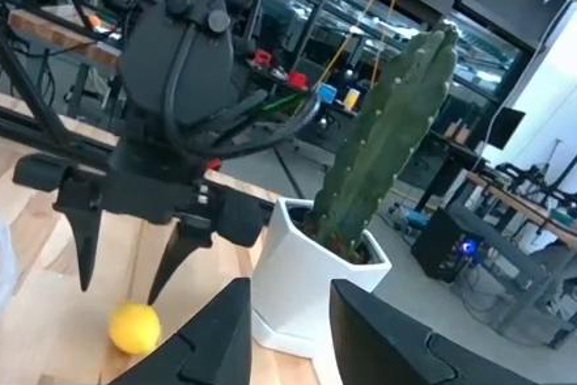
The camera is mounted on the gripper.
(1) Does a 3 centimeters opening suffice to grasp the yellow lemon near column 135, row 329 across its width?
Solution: no
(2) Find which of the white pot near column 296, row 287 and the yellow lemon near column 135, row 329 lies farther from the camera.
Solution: Looks like the white pot.
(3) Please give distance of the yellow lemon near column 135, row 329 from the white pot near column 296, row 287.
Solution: Around 16.8 centimeters.
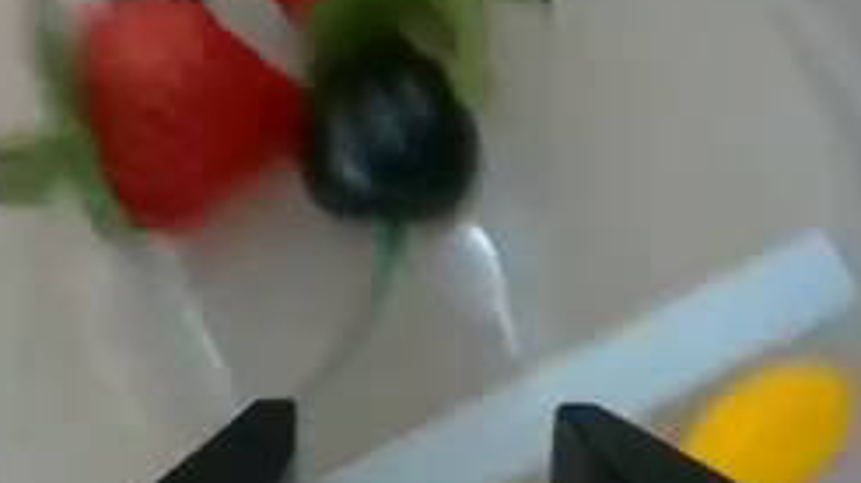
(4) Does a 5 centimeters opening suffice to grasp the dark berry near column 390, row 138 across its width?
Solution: yes
